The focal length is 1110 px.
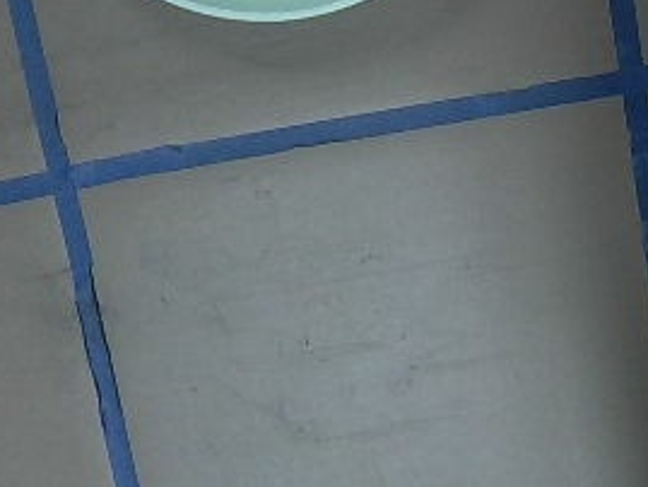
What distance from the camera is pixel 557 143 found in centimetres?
44.9

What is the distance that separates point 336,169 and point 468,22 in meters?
0.082

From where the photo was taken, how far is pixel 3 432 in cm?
51.2

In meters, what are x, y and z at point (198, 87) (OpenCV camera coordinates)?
(-0.051, -0.064, 0.472)

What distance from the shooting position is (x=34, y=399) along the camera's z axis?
0.507 meters

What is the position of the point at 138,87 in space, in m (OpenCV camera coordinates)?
(-0.076, -0.065, 0.476)

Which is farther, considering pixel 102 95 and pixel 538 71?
pixel 102 95

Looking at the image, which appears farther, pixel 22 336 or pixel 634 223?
pixel 22 336

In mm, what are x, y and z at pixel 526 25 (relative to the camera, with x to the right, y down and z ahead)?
(82, -89, 444)

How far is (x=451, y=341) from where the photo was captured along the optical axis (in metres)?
0.471

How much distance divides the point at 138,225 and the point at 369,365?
0.375ft

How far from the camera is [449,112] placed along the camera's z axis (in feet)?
1.493

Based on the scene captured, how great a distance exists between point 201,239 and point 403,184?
3.51 inches

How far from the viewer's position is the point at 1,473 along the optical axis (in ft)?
1.690

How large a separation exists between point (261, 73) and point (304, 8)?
0.040 metres

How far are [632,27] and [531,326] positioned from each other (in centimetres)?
13.1

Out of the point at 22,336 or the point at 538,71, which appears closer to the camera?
the point at 538,71

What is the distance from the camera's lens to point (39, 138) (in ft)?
1.598

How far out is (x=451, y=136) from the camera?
0.457m

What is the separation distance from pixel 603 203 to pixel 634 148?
2.6 centimetres

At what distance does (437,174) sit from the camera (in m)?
0.460
